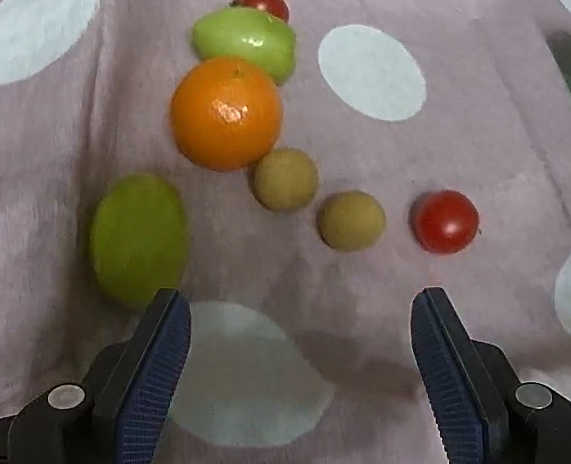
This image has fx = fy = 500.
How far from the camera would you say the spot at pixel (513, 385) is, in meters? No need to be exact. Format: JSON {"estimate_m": 0.08}
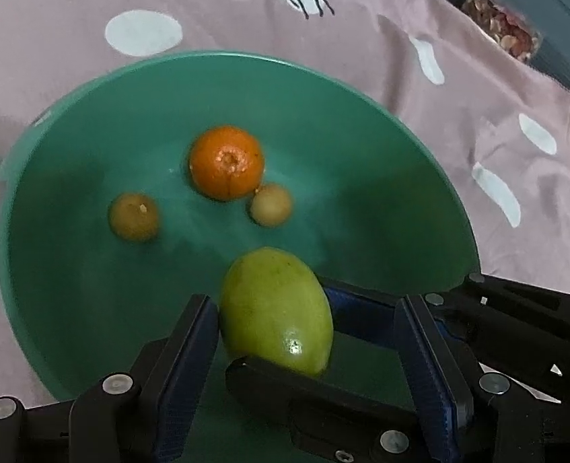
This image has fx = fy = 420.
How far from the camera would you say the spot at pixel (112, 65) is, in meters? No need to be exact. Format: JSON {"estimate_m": 0.28}
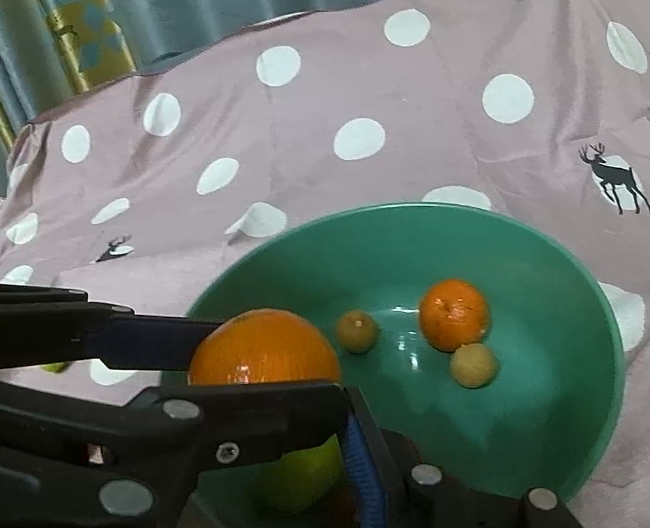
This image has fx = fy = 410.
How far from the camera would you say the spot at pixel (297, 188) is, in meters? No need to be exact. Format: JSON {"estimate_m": 0.47}
